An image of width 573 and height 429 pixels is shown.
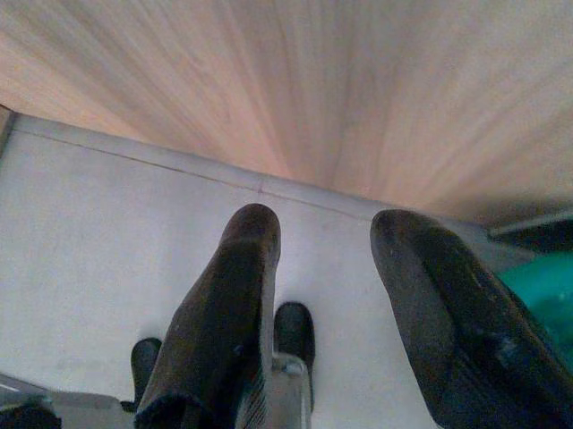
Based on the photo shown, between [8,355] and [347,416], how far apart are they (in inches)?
25.40

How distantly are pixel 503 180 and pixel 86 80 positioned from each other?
1.600 feet

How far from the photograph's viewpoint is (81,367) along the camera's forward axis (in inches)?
26.21

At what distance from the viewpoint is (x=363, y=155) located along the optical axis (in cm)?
42.0

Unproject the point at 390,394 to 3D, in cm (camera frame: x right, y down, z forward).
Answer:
(16.9, 30.8, 59.2)

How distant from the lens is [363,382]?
0.601 metres

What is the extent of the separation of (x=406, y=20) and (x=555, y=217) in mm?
381

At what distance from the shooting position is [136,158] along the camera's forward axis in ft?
2.362

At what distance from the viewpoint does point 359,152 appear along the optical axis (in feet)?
1.346

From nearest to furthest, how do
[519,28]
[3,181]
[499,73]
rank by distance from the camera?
[519,28] → [499,73] → [3,181]

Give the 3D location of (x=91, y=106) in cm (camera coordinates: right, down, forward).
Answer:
(-29.5, -15.2, 54.3)

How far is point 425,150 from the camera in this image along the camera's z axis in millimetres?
352

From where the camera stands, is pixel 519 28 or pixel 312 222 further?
pixel 312 222

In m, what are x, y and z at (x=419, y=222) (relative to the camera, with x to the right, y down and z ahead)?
(0.030, 0.003, 0.082)

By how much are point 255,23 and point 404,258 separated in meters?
0.202

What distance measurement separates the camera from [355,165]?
1.517 ft

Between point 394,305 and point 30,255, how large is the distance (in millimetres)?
835

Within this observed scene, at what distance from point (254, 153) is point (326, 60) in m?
0.306

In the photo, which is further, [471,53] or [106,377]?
[106,377]

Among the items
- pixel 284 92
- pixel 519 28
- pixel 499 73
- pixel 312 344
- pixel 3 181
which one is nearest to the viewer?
pixel 519 28

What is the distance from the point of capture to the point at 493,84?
0.723 feet

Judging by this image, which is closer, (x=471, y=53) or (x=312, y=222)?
(x=471, y=53)

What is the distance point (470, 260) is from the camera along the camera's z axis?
0.067 m
